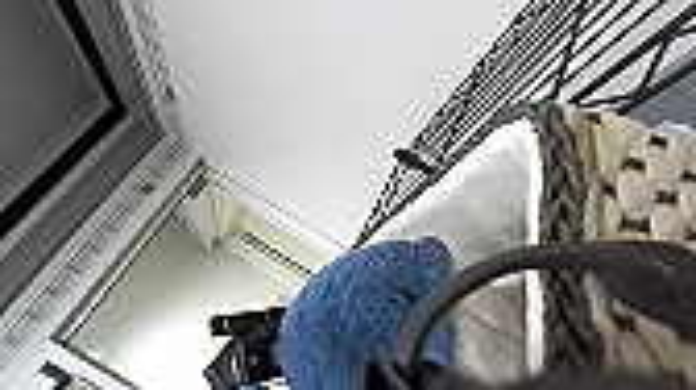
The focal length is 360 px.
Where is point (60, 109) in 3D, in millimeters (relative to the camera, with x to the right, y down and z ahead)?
(-1122, -356, 1449)

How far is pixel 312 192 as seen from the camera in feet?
4.48

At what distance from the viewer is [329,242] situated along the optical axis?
5.401 feet

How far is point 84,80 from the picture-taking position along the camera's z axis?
4.867 ft

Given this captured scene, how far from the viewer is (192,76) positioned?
113.0 centimetres

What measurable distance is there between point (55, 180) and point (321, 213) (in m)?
1.08

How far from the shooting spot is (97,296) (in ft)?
4.59

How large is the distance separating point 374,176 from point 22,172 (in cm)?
141.1

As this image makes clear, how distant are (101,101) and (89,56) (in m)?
0.27

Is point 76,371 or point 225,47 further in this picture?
point 76,371

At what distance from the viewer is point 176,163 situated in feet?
5.19

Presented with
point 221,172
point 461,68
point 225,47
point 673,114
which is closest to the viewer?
point 673,114

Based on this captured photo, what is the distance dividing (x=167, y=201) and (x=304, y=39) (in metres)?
1.06

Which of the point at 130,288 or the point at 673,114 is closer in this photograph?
the point at 673,114

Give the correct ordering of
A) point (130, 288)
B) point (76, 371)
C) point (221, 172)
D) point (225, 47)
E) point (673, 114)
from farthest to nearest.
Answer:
point (130, 288) > point (221, 172) > point (76, 371) > point (225, 47) > point (673, 114)

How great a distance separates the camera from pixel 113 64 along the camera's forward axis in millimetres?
1224

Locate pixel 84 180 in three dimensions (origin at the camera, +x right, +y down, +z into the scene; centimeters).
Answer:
(-102.3, -7.2, 145.4)

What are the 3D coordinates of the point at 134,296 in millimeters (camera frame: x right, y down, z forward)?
(-1439, 695, 2549)

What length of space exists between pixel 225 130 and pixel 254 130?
0.16m

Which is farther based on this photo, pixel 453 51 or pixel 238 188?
pixel 238 188

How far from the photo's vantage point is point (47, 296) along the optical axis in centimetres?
130.6

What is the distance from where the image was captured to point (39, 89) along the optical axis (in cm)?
132.9

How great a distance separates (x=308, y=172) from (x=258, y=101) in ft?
1.00
